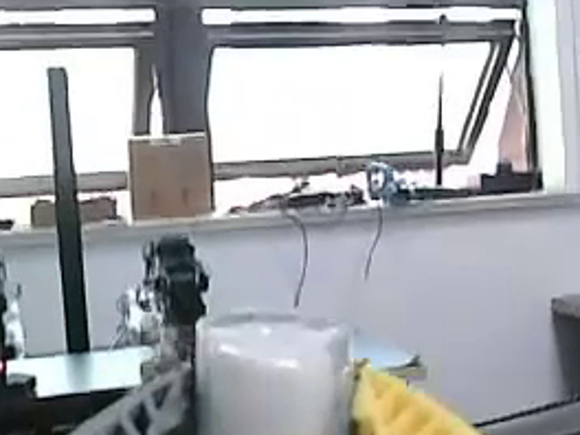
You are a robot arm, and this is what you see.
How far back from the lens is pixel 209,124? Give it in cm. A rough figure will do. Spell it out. Two hundred five centimetres.
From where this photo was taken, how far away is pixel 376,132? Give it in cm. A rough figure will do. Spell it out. Two hundred seventeen centimetres.
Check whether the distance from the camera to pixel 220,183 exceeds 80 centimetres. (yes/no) Yes.
